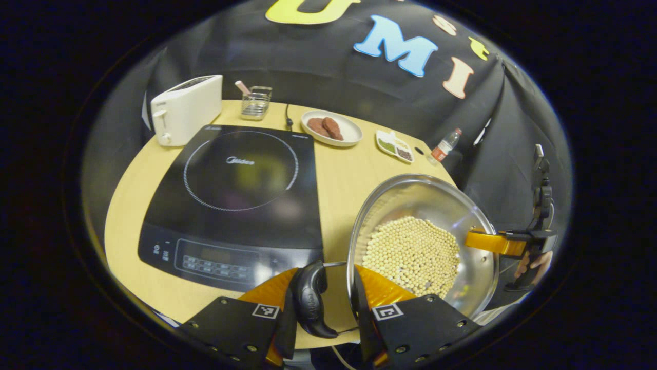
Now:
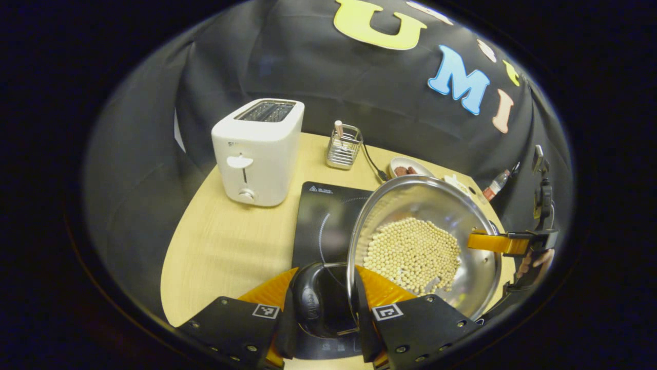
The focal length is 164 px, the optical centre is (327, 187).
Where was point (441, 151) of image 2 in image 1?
[379, 112]
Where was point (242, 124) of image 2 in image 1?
[171, 93]
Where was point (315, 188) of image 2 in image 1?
[210, 128]
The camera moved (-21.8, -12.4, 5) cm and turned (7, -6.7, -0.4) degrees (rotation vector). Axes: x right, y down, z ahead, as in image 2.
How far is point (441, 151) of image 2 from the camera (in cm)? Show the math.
In image 1: (379, 112)
Lens distortion: too large to triangulate
Estimated depth ~ 63.6 cm
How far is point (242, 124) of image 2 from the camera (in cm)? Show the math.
In image 1: (171, 93)
Lens distortion: too large to triangulate
Estimated depth ~ 18.9 cm
